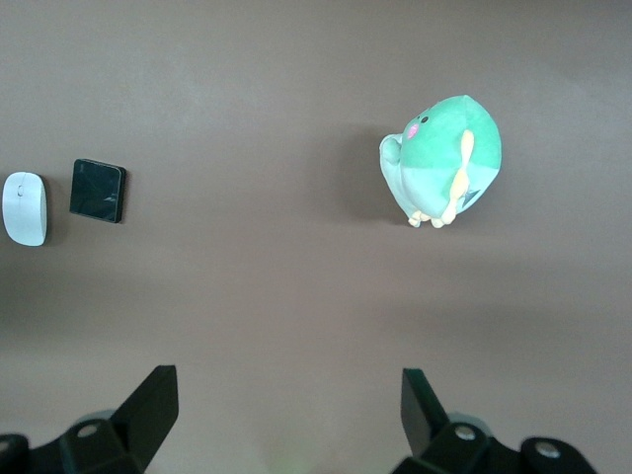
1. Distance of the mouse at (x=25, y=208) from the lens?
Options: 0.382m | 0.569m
0.569m
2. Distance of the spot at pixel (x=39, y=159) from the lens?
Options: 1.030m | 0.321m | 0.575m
0.575m
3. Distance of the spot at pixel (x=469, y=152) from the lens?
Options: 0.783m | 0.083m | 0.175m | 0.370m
0.370m
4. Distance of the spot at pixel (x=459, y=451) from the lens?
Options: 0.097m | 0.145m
0.097m
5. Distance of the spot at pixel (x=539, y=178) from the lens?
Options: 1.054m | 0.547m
0.547m
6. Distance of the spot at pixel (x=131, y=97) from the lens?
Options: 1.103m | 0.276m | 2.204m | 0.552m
0.552m
